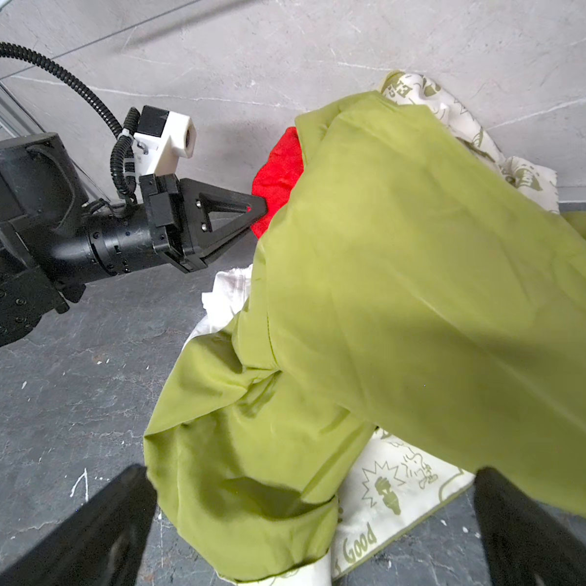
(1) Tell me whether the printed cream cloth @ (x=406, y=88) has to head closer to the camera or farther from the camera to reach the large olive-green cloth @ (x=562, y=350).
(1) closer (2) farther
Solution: 1
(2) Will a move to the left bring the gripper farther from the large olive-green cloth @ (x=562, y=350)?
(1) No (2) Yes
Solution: 2
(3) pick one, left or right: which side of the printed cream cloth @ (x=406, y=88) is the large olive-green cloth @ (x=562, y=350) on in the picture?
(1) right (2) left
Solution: 1
